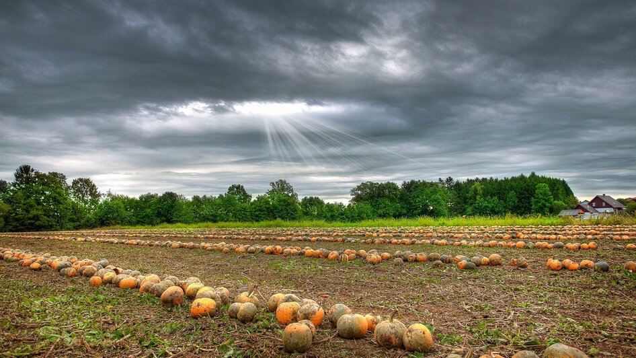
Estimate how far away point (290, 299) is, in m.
4.859
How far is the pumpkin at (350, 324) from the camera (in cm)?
401.6
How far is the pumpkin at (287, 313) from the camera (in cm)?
450.0
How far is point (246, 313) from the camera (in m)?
4.570
